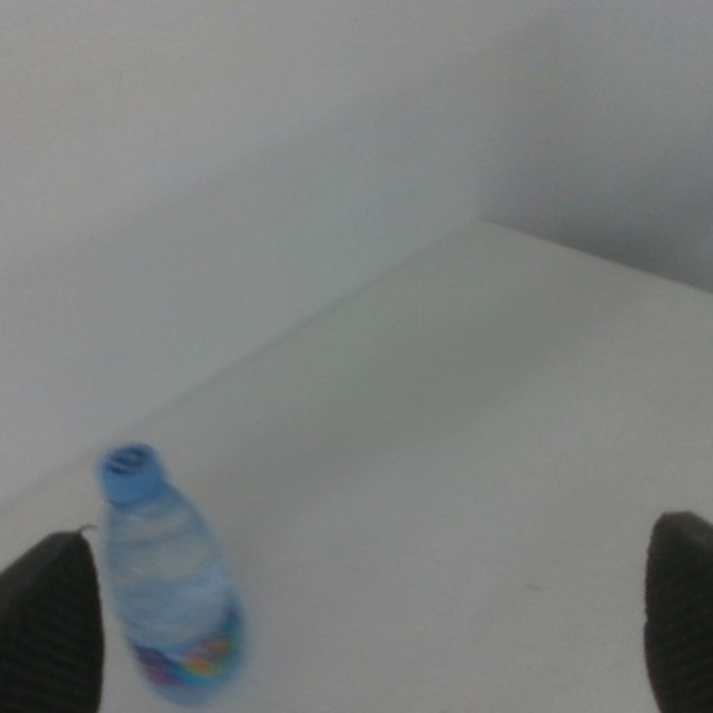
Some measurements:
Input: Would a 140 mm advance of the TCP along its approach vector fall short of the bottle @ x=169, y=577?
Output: yep
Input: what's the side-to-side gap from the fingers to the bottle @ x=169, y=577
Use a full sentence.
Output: The left-right offset of the bottle @ x=169, y=577 with respect to the end effector is 95 mm left.
